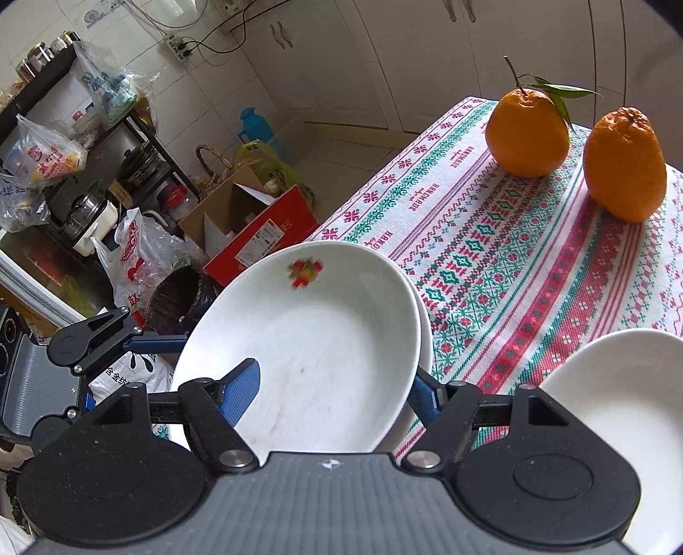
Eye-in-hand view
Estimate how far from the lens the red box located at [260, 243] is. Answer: Somewhere near 0.772 metres.
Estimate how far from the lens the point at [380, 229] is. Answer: Somewhere near 0.268 metres.
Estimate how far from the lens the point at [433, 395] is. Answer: Somewhere near 0.101 metres.
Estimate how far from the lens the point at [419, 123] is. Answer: Somewhere near 1.064 metres.
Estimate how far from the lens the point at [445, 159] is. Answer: Somewhere near 0.286 metres.
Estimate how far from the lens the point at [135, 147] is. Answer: Somewhere near 1.197 metres.
